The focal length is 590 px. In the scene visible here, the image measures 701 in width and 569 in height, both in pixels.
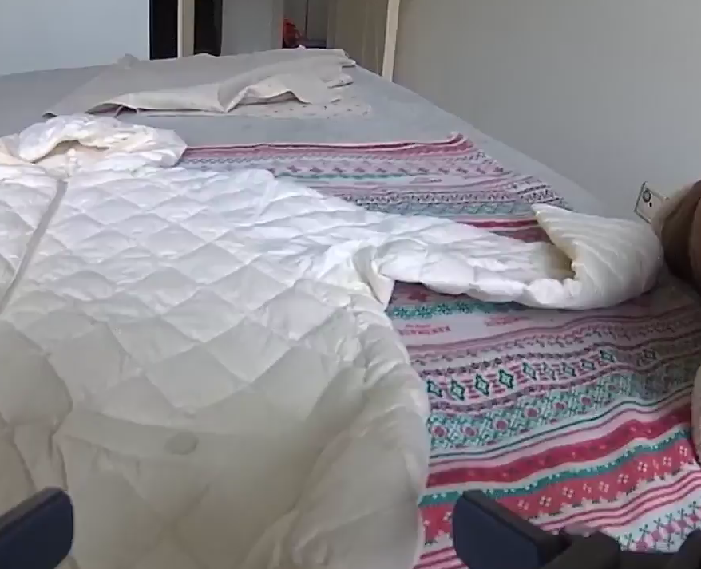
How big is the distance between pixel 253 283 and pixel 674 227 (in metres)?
0.41

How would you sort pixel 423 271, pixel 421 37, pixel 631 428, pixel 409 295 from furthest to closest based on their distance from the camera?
1. pixel 421 37
2. pixel 409 295
3. pixel 423 271
4. pixel 631 428

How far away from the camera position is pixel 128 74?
1.21 meters

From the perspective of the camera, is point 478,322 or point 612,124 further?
point 612,124

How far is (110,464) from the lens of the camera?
23.4cm

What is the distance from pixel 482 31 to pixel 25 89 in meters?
1.38

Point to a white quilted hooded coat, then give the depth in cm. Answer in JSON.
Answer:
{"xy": [29, 335], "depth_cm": 29.8}

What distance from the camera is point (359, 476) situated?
194 millimetres

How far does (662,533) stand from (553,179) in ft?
1.80

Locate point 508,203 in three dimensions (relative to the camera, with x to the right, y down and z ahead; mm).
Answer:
(177, -92, 642)

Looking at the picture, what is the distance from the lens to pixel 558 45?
1507mm

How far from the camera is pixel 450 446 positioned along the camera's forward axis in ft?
0.98

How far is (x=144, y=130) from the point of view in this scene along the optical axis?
63.2 cm

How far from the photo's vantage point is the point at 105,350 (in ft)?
0.98

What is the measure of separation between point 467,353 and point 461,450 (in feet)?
0.30

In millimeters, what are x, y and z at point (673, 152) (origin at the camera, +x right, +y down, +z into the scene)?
(772, -327, 1234)

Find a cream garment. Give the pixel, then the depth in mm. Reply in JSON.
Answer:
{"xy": [237, 88], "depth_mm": 977}

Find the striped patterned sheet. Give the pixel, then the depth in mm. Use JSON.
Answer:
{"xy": [556, 415], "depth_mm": 329}

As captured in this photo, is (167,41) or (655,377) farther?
(167,41)

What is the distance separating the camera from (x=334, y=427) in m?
0.26
